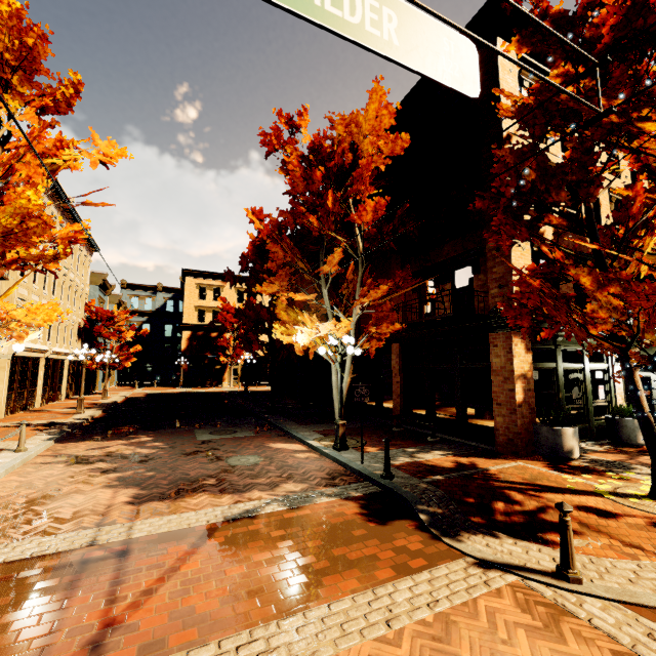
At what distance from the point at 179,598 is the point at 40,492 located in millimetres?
5353

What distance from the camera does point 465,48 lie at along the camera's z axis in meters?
2.43

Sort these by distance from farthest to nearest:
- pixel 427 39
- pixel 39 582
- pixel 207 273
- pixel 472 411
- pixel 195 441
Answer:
1. pixel 207 273
2. pixel 472 411
3. pixel 195 441
4. pixel 39 582
5. pixel 427 39

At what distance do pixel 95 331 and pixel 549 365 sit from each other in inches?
1223

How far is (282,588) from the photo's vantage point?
3.86 metres

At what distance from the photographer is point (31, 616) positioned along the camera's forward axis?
11.2 ft

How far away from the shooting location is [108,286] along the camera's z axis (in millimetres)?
34062

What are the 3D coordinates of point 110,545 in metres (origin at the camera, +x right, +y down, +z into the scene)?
(-3.18, 3.18, 4.79)

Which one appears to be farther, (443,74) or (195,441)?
(195,441)

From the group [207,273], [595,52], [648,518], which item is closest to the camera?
[648,518]

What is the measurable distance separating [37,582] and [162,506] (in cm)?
223

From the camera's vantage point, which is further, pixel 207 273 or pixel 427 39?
pixel 207 273

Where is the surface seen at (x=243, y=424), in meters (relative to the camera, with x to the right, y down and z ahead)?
(-3.85, 4.40, 14.91)

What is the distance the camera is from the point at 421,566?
14.1 ft

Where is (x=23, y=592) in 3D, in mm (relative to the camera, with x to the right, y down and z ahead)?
(-3519, 3058, 3785)

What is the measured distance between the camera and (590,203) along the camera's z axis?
23.3ft

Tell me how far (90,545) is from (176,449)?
5.85 metres

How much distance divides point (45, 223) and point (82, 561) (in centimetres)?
657

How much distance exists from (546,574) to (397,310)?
9.76 metres

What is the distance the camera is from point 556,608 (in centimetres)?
357

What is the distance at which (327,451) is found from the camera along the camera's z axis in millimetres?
9602

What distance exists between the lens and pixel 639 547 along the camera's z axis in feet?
15.6

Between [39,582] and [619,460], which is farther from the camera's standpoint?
[619,460]
